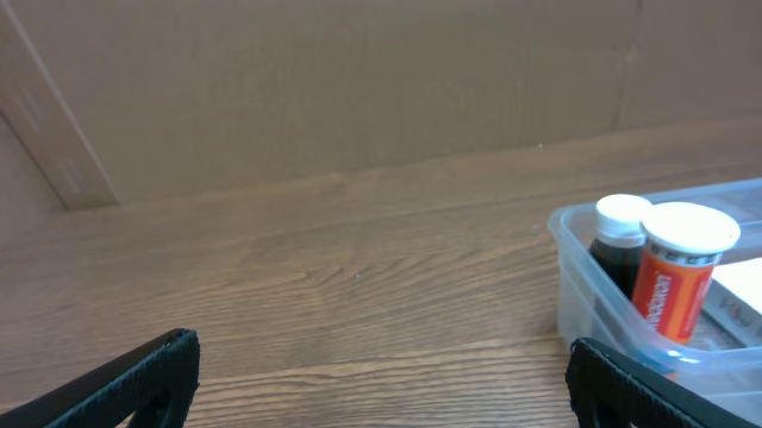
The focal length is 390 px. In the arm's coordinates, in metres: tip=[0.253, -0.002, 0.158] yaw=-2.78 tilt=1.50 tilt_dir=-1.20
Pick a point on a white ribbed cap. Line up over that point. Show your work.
White ribbed cap: pixel (623, 208)
Going straight down, the gripper lands: below the picture
Error right in the picture ≈ 0.135 m
Error up in the picture ≈ 0.132 m
Picture right, in the arm's axes = (cos(yaw), sin(yaw)) = (cos(-2.78), sin(-2.78)) = (-0.935, -0.354)
Picture up, in the arm's axes = (-sin(yaw), cos(yaw)) = (0.354, -0.935)
Move = error right * picture right + error up * picture up = 0.135 * (-0.935, -0.354) + 0.132 * (0.354, -0.935) = (-0.079, -0.171) m
Target = tip + move = (0.253, -0.002) + (-0.079, -0.171) = (0.174, -0.173) m
Length of the move = sqrt((-0.079)^2 + (-0.171)^2) = 0.188 m
Lined up before moving (within 0.02 m)? 0.188 >= 0.02, so no
